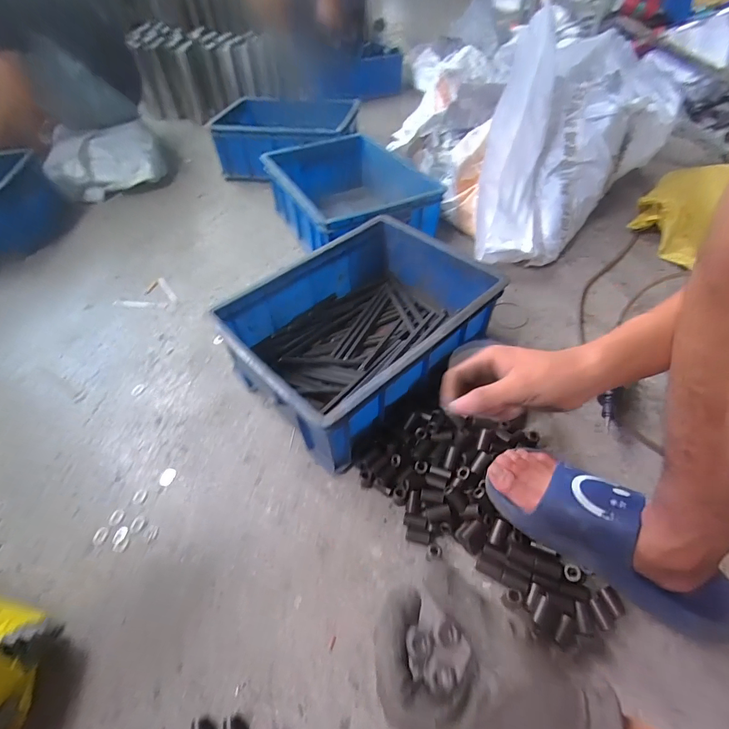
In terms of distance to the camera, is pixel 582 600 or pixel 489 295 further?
pixel 489 295

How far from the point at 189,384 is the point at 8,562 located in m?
0.328

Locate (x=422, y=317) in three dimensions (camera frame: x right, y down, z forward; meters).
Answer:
(0.110, -0.089, 0.722)

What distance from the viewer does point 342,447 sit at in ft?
1.739

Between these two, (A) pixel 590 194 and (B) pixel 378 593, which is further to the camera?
(A) pixel 590 194

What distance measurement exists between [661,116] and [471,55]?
0.512m

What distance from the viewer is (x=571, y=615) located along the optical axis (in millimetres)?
431

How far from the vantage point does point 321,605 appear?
1.510 ft

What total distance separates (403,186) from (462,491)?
0.825 metres

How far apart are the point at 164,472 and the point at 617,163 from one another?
129.4 centimetres

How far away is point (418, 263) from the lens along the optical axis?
2.398ft

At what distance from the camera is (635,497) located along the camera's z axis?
16.88 inches

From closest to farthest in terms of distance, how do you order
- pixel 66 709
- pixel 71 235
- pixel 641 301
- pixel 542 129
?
pixel 66 709
pixel 641 301
pixel 542 129
pixel 71 235

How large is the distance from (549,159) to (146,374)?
0.979 metres

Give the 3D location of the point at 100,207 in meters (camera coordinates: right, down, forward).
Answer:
(-0.779, -0.464, 1.129)

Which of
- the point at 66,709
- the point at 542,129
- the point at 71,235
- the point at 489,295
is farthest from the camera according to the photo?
the point at 71,235

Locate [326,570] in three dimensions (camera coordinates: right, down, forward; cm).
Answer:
(-4.7, 26.0, 48.4)

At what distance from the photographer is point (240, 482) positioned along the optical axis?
21.98 inches

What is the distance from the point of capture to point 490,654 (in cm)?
23.6

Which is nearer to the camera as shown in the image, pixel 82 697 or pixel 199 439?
pixel 82 697

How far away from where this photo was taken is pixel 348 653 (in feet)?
1.413

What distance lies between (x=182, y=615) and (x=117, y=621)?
74mm

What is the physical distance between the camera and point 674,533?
0.370 metres
